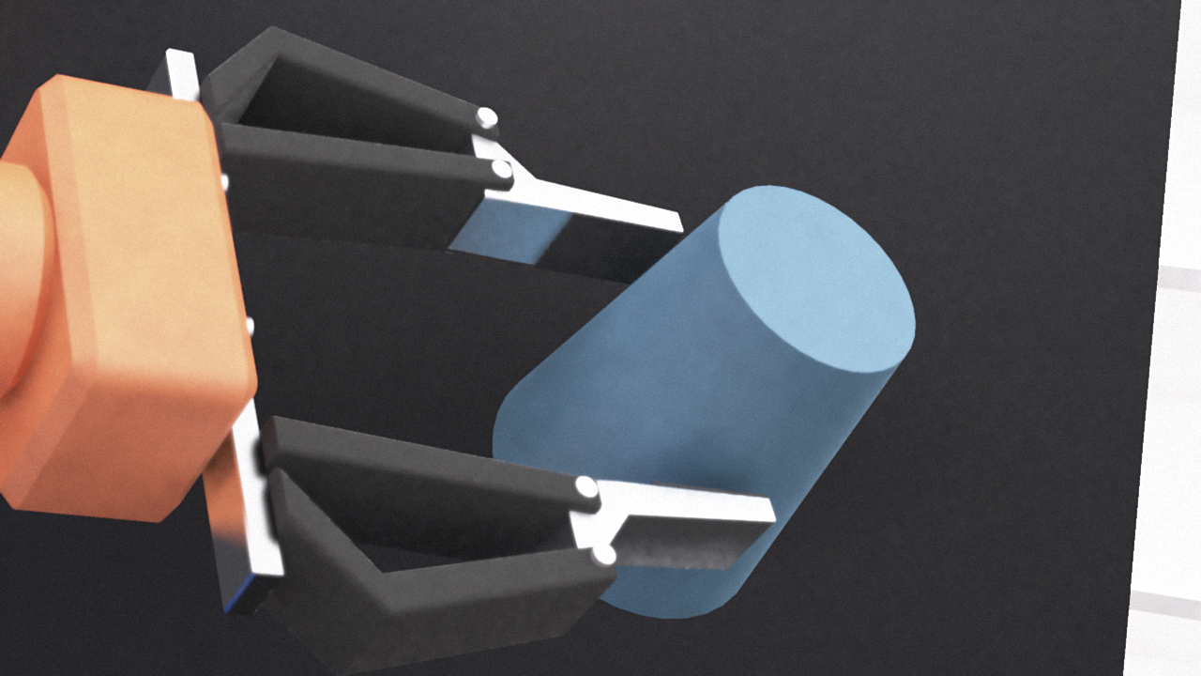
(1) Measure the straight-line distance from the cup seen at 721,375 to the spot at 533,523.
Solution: Looks like 5.2cm.
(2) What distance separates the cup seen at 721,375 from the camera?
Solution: I'd estimate 46.3cm.
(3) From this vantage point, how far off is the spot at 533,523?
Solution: I'd estimate 44.0cm.
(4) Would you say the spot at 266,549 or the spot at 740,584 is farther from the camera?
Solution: The spot at 740,584, I'd say.
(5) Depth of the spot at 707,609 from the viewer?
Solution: Estimated at 51.1cm.
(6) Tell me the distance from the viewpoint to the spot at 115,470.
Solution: It's roughly 40.8cm from the lens.
